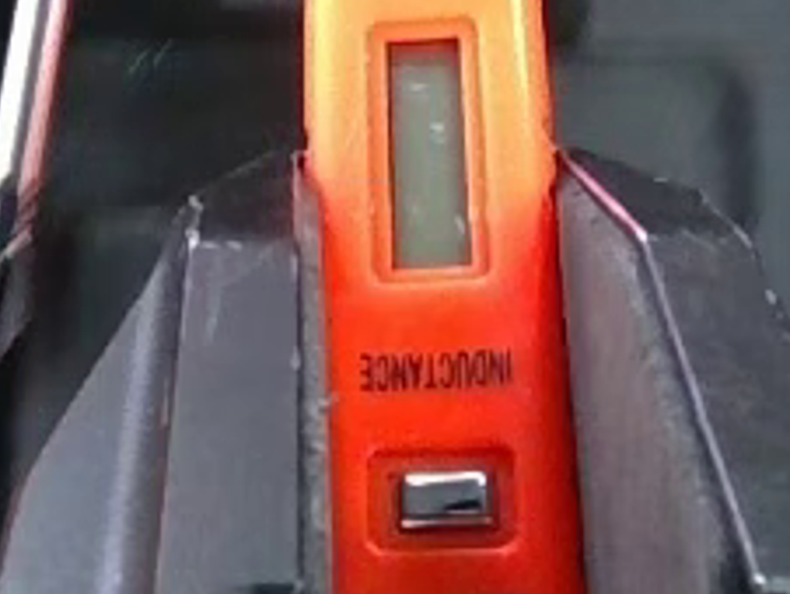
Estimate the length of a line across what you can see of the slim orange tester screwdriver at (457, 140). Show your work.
Actual size ≈ 1.6 cm
Edges: (308, 146), (545, 138)
Size in pixels = sqrt((545 - 308)^2 + (146 - 138)^2) = 237 px
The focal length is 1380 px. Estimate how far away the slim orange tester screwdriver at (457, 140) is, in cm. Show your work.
Depth = focal length * actual size / size in pixels = 1380 * 1.6 / 237 = 9.3 cm
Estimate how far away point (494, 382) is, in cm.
8.8
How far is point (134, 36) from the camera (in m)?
0.124
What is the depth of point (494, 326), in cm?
8.9
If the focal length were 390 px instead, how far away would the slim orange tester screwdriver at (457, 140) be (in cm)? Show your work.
Depth = focal length * actual size / size in pixels = 390 * 1.6 / 237 = 2.6 cm
